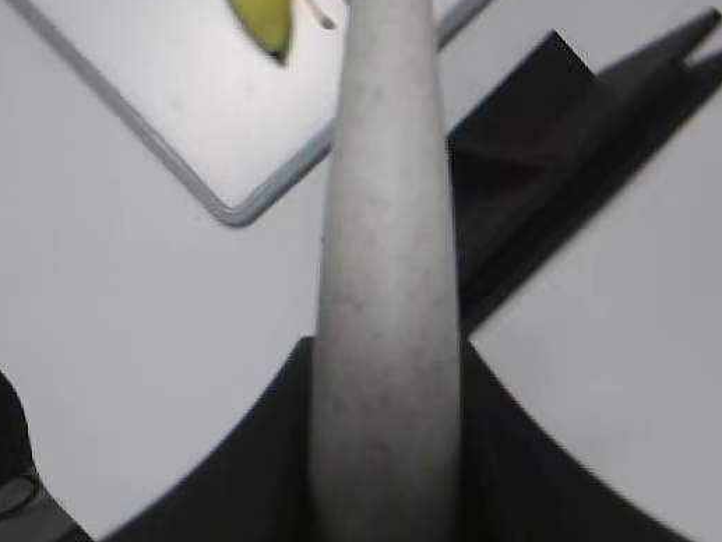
Could you estimate how far pixel (571, 408) is from the camera? Answer: 35.5 centimeters
Pixel (296, 285) is how far from the camera? Answer: 34.5 centimeters
Need depth of pixel (626, 377) from the camera. Answer: 35.4 centimeters
Say how far pixel (626, 377) is from pixel (208, 20). Answer: 27.5 centimeters
